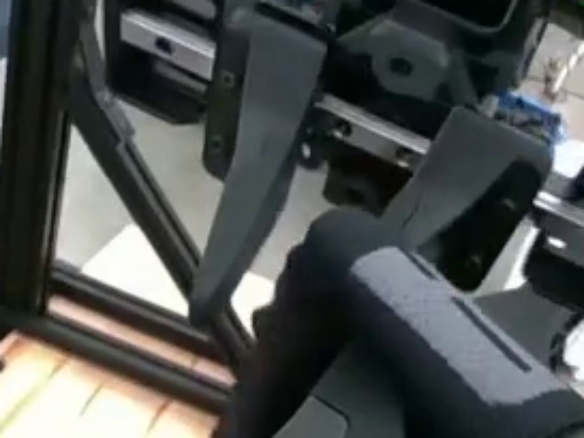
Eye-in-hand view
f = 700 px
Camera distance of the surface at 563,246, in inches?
7.9

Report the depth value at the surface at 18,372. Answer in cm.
53.2

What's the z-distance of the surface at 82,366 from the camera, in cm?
55.3

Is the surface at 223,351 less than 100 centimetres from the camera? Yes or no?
Yes.

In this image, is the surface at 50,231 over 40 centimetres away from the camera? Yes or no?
Yes.

